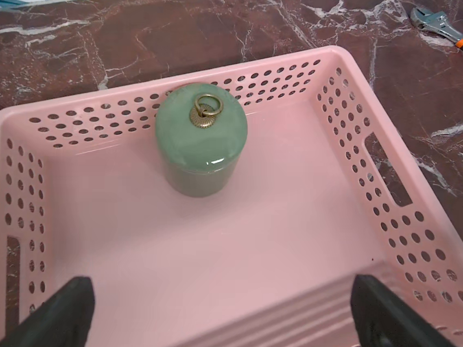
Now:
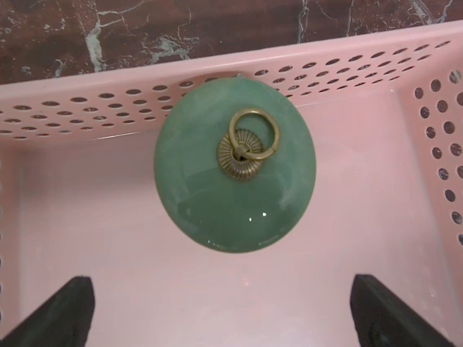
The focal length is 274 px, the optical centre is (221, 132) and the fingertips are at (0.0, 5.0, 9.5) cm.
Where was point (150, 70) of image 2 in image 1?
[147, 84]
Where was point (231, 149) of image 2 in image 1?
[197, 112]
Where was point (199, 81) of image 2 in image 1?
[176, 91]
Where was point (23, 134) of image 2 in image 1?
[61, 141]
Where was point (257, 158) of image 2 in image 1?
[211, 114]
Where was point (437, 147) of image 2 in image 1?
[335, 127]
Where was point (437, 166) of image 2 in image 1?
[338, 139]
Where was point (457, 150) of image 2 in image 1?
[343, 124]
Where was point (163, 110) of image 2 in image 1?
[154, 117]
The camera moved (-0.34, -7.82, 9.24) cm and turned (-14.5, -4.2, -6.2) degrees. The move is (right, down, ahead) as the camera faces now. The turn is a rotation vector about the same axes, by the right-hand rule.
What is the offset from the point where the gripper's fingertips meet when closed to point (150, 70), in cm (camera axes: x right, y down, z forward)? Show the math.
Match in image 1: (147, 84)
Lens distortion: small
Without the rotation = (147, 84) rotated by (14.5, 4.2, 6.2) degrees = (173, 2)
Shift in y = 2 − 70 = -68 px
Pixels from centre = 2 − 132 = -130 px
Depth = (focal length × move down − pixels from centre × move ahead) ÷ shift = (274 × (-7.82) − (-130) × 9.24) ÷ (-68) = (-2142.68 − (-1201.2)) ÷ (-68) = -941.48 ÷ (-68) = 13.8 cm
Right of the camera ≈ -3.6 cm
Down from the camera ≈ -2.9 cm
From the fingertips = (right, down, depth) − fingertips = (-3.6, -2.9, 13.8) − (0.0, 5.0, 9.5) = (-3.6, -7.9, 4.3) cm
Between the fingers? no
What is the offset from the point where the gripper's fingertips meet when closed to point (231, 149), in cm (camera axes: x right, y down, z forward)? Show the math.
Match in image 1: (197, 112)
Lens distortion: small
Without the rotation = (197, 112) rotated by (14.5, 4.2, 6.2) degrees = (223, 38)
Shift in y = 38 − 149 = -111 px
Pixels from centre = 38 − 132 = -94 px
Depth = (focal length × move down − pixels from centre × move ahead) ÷ shift = (274 × (-7.82) − (-94) × 9.24) ÷ (-111) = (-2142.68 − (-868.56)) ÷ (-111) = -1274.12 ÷ (-111) = 11.5 cm
Right of the camera = (x − centre x) × depth ÷ focal length = (231 − 221) × 11.5 ÷ 274 = 0.4 cm
Down from the camera = (y − centre y) × depth ÷ focal length = (149 − 132) × 11.5 ÷ 274 = 0.7 cm
From the fingertips = (right, down, depth) − fingertips = (0.4, 0.7, 11.5) − (0.0, 5.0, 9.5) = (0.4, -4.3, 2.0) cm
Between the fingers? no
